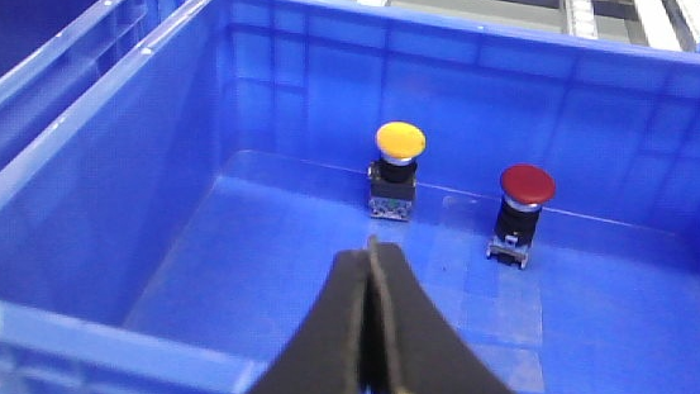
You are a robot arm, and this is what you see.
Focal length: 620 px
Q1. Across the image, toward the box at pixel 162,236, which way does the yellow button at pixel 401,141 need to go? Left or right?
A1. left

Q2. The yellow button at pixel 401,141 stays where it is. Does the box at pixel 162,236 need to move up or down in the image to get there?
A2. up

Q3. Does the yellow button at pixel 401,141 come in wider than 1.8cm?
A3. yes

